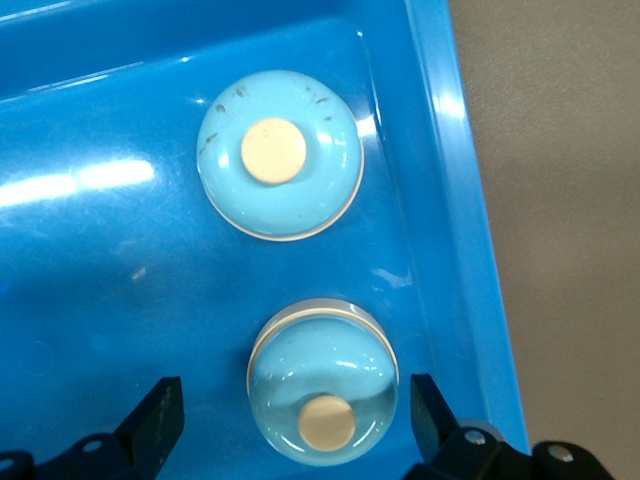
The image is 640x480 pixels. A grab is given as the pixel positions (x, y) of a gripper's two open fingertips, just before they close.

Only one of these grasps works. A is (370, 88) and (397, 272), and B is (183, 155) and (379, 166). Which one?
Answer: B

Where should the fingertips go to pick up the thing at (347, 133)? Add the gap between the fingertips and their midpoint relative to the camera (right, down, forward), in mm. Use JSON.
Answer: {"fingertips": [[219, 243], [349, 76]], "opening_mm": 82, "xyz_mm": [-15, -31, 151]}

